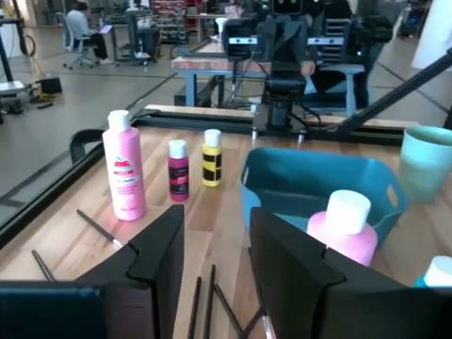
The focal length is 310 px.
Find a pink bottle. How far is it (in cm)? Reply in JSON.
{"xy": [120, 137], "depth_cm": 40.2}
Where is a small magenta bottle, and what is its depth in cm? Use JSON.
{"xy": [179, 158], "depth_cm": 47.3}
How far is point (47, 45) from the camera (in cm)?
533.4
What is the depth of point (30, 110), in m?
3.693
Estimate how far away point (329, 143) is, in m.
0.700
